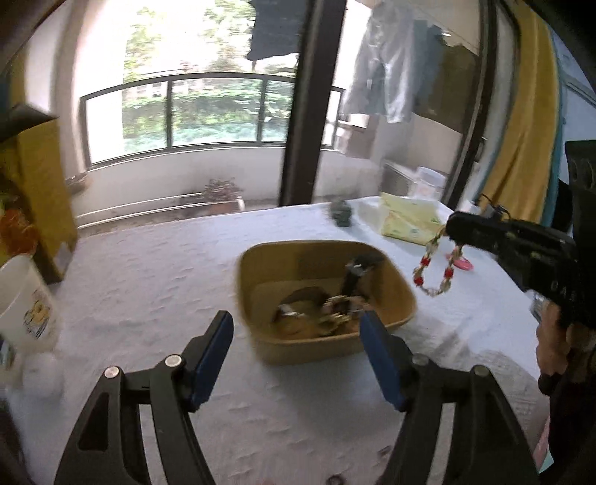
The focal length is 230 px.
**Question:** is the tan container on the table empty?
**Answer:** No, there are several items inside it.

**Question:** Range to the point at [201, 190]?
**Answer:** 172.0 centimetres

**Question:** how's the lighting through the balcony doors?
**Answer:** Bright daylight, partly overexposed outside.

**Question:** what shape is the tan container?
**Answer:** It's a rounded rectangle with an open top.

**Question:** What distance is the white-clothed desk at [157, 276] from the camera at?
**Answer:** 24.4 centimetres

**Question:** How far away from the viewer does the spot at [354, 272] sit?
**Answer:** 19.8 centimetres

